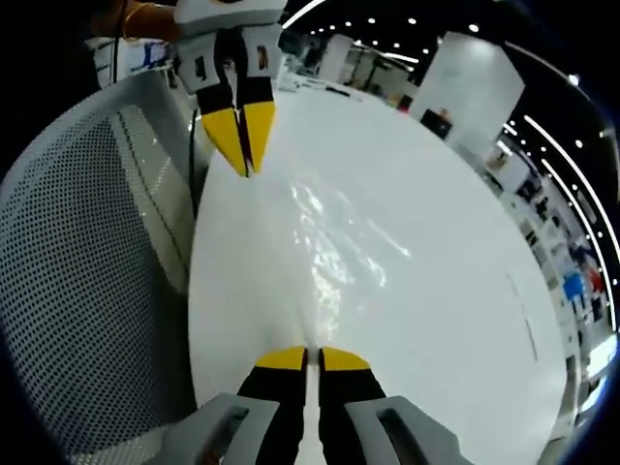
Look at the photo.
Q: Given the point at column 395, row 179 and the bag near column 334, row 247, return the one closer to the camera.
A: The bag near column 334, row 247.
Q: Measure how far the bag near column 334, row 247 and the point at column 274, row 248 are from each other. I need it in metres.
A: 0.061 meters.
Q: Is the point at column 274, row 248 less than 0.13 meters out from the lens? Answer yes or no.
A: No.
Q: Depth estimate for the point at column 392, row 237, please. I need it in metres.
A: 0.245 meters.
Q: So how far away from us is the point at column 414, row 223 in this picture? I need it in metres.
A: 0.280 meters.
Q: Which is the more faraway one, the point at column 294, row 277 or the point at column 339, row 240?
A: The point at column 339, row 240.
